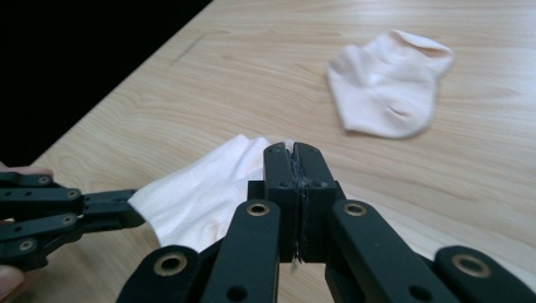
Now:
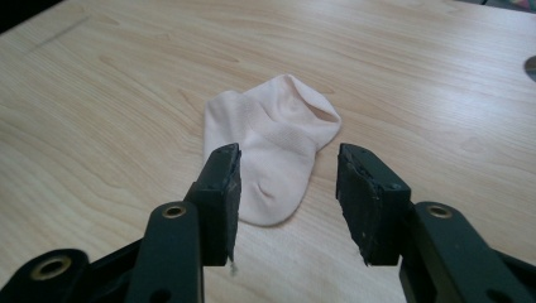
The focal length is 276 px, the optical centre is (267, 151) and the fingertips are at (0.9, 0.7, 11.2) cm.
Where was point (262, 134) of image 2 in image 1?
[383, 74]
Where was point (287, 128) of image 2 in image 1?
[405, 66]
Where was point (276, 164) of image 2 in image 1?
[402, 93]
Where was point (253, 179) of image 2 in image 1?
[384, 106]
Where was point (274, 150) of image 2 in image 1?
[397, 83]
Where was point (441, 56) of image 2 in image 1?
out of view
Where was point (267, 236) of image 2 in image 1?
[409, 145]
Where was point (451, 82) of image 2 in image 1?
out of view
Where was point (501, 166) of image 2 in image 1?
out of view
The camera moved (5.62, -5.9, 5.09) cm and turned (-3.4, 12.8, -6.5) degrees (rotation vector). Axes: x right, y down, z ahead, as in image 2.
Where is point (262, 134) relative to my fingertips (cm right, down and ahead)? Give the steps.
Match in image 1: (383, 74)
Lens distortion: small
Without the rotation = (383, 74) rotated by (3.4, -12.8, 6.5) degrees = (325, 72)
Parallax in x = 325 - 262 = 63 px
Pixels from centre = 325 - 267 = 58 px
Depth = (focal length * move right - pixels from centre * move ahead) / parallax = (276 * 5.62 - 58 * 5.09) / 63 = (1551.12 - 295.22) / 63 = 1255.9 / 63 = 19.9 cm
Right of the camera = (x - centre x) * depth / focal length = (262 - 267) * 19.9 / 276 = -0.4 cm
Down from the camera = (y - centre y) * depth / focal length = (134 - 151) * 19.9 / 276 = -1.2 cm
Offset = (right, down, depth) - fingertips = (-0.4, -1.2, 19.9) - (0.9, 0.7, 11.2) = (-1.3, -1.9, 8.7) cm
Between the fingers? no
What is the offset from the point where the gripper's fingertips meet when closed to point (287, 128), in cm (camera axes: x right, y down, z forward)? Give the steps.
Match in image 1: (405, 66)
Lens distortion: small
Without the rotation = (405, 66) rotated by (3.4, -12.8, 6.5) degrees = (345, 68)
Parallax in y = 68 - 128 = -60 px
Pixels from centre = 68 - 151 = -83 px
Depth = (focal length * move down - pixels from centre * move ahead) / parallax = (276 * (-5.9) - (-83) * 5.09) / (-60) = (-1628.4 - (-422.47)) / (-60) = -1205.93 / (-60) = 20.1 cm
Right of the camera = (x - centre x) * depth / focal length = (287 - 267) * 20.1 / 276 = 1.5 cm
Down from the camera = (y - centre y) * depth / focal length = (128 - 151) * 20.1 / 276 = -1.7 cm
Offset = (right, down, depth) - fingertips = (1.5, -1.7, 20.1) - (0.9, 0.7, 11.2) = (0.6, -2.4, 8.9) cm
Between the fingers? no
